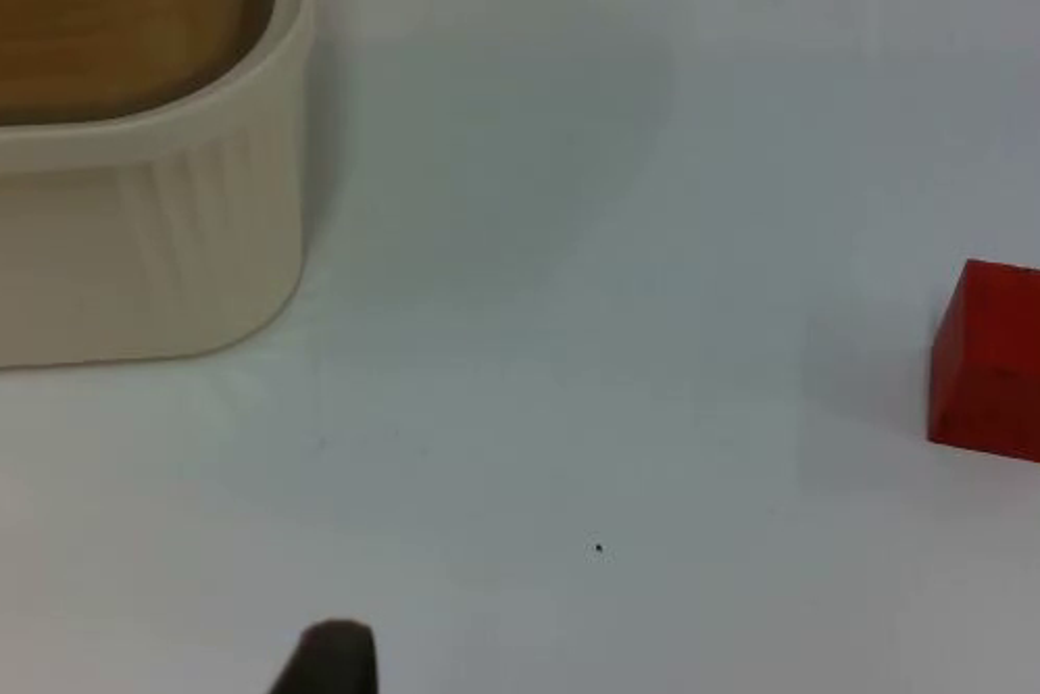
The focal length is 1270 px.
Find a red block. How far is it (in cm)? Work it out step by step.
Pixel: (1016, 361)
Edge pixels: (1004, 456), (1032, 270)
Size in the image = √((1032 - 1004)² + (456 - 270)²) = 188 px
Actual size ≈ 6.7 cm
Depth = focal length × actual size / size in the image = 1270 × 6.7 / 188 = 45.3 cm
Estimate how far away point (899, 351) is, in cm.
49.6
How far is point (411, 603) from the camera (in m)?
0.432
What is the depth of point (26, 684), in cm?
41.8
